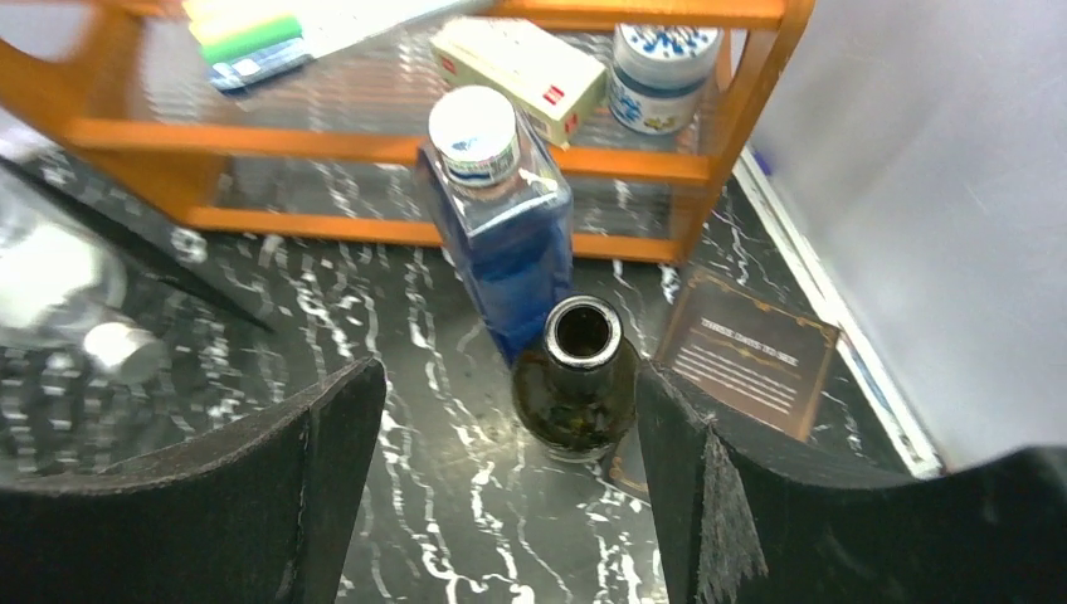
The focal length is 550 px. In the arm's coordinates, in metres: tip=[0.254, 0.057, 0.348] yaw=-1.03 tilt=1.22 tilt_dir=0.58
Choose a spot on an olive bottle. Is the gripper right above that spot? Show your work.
Olive bottle: pixel (575, 368)
Going straight down, the gripper lands at: (545, 436)
Gap right in the picture ≈ 0.019 m
Gap up in the picture ≈ 0.012 m
Picture right, in the arm's axes = (cos(yaw), sin(yaw)) = (cos(-1.03), sin(-1.03)) = (0.515, -0.857)
Picture up, in the arm's axes = (-sin(yaw), cos(yaw)) = (0.857, 0.515)
Move = gap right × picture right + gap up × picture up = 0.019 × (0.515, -0.857) + 0.012 × (0.857, 0.515) = (0.020, -0.010) m
Goal = tip + move = (0.254, 0.057) + (0.020, -0.010) = (0.274, 0.047) m
Length of the move = √(0.020² + (-0.010)²) = 0.022 m
Lined up (within 0.02 m)? 0.022 ≥ 0.02, so no
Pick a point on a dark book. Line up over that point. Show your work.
Dark book: pixel (742, 345)
Going straight down, the gripper lands at: (545, 436)
Gap right in the picture ≈ 0.162 m
Gap up in the picture ≈ 0.094 m
Picture right, in the arm's axes = (cos(yaw), sin(yaw)) = (cos(-1.03), sin(-1.03)) = (0.515, -0.857)
Picture up, in the arm's axes = (-sin(yaw), cos(yaw)) = (0.857, 0.515)
Move = gap right × picture right + gap up × picture up = 0.162 × (0.515, -0.857) + 0.094 × (0.857, 0.515) = (0.164, -0.090) m
Goal = tip + move = (0.254, 0.057) + (0.164, -0.090) = (0.418, -0.033) m
Length of the move = √(0.164² + (-0.090)²) = 0.187 m
Lined up before moving (within 0.02 m)? 0.187 ≥ 0.02, so no
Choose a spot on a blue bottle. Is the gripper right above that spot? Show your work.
Blue bottle: pixel (495, 189)
Going straight down, the gripper lands at: (545, 436)
Gap right in the picture ≈ -0.011 m
Gap up in the picture ≈ 0.086 m
Picture right, in the arm's axes = (cos(yaw), sin(yaw)) = (cos(-1.03), sin(-1.03)) = (0.515, -0.857)
Picture up, in the arm's axes = (-sin(yaw), cos(yaw)) = (0.857, 0.515)
Move = gap right × picture right + gap up × picture up = -0.011 × (0.515, -0.857) + 0.086 × (0.857, 0.515) = (0.068, 0.054) m
Goal = tip + move = (0.254, 0.057) + (0.068, 0.054) = (0.322, 0.111) m
Length of the move = √(0.068² + 0.054²) = 0.087 m
Lined up (within 0.02 m)? 0.087 ≥ 0.02, so no
